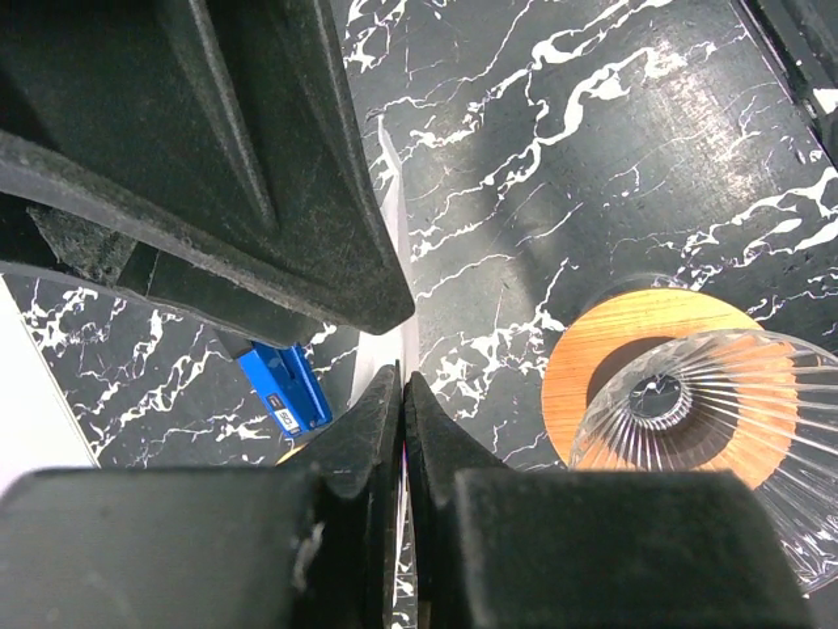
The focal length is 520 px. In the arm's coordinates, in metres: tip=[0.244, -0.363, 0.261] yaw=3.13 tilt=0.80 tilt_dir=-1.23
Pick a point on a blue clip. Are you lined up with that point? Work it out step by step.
Blue clip: at (280, 374)
Going straight down, the gripper lands at: (521, 303)
Offset right in the picture: about -0.190 m
Offset up in the picture: about -0.064 m
Picture right, in the arm's axes = (cos(yaw), sin(yaw)) = (cos(3.13), sin(3.13)) = (-1.000, 0.012)
Picture up, in the arm's axes = (-sin(yaw), cos(yaw)) = (-0.012, -1.000)
Move = offset right * picture right + offset up * picture up = -0.190 * (-1.000, 0.012) + (-0.064) * (-0.012, -1.000) = (0.191, 0.062) m
Target = tip + move = (0.244, -0.363) + (0.191, 0.062) = (0.435, -0.301) m
Length of the move = sqrt(0.191^2 + 0.062^2) = 0.201 m
Lined up (within 0.02 m)? 0.201 >= 0.02, so no
